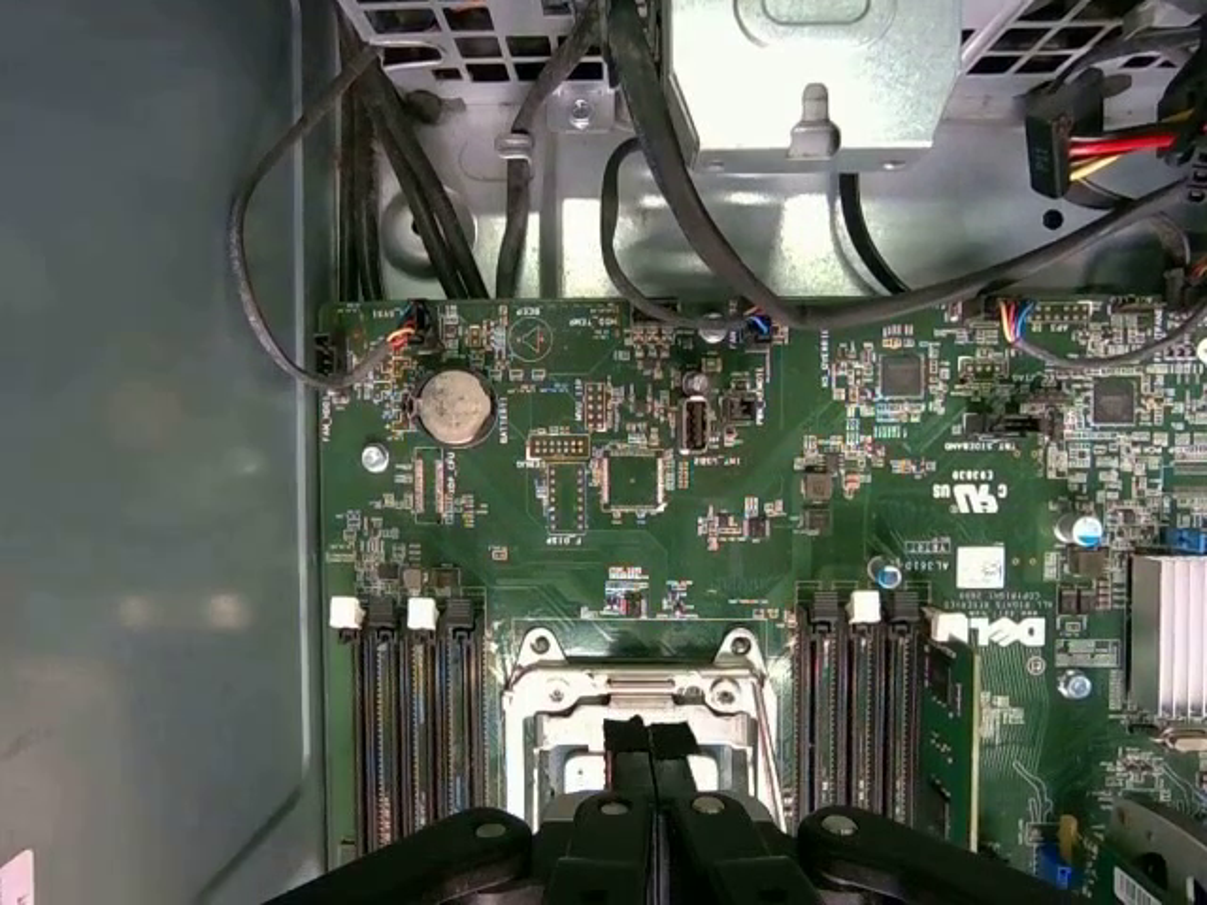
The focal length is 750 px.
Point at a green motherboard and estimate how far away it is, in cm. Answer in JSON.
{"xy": [606, 479], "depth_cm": 21.0}
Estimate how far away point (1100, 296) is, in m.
0.20
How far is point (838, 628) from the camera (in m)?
0.20
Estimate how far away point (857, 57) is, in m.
0.12
